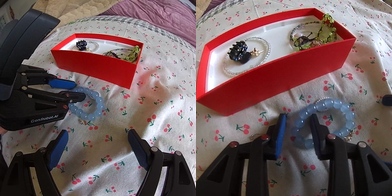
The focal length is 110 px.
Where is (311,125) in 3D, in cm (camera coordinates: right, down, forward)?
(1.7, 2.9, 10.4)

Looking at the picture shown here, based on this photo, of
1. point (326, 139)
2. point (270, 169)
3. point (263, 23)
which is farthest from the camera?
point (263, 23)

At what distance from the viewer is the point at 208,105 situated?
0.264 ft

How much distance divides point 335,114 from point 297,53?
0.082m

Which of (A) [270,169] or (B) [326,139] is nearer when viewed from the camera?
(B) [326,139]

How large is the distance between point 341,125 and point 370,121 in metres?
0.042

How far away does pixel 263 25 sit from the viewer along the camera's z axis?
119mm

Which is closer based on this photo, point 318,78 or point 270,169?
point 270,169

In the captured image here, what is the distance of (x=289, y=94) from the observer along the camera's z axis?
0.413 feet

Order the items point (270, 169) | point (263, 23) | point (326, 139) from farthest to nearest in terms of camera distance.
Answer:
point (263, 23)
point (270, 169)
point (326, 139)

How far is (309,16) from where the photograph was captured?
127 millimetres

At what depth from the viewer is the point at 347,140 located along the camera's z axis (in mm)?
107

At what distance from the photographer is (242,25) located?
10.5 cm

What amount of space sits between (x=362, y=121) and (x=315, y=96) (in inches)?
2.77

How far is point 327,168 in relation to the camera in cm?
9.3

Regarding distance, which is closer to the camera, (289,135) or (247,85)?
(247,85)

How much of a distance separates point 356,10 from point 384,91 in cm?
29.0

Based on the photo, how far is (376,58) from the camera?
0.119 metres

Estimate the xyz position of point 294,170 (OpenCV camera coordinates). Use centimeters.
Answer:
(0.0, 8.0, 9.5)

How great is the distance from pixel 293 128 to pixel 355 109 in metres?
0.080

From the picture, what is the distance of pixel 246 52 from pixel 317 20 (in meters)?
0.113

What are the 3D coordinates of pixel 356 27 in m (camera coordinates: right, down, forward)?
(0.154, -0.170, 0.181)

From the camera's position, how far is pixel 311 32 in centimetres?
11.9
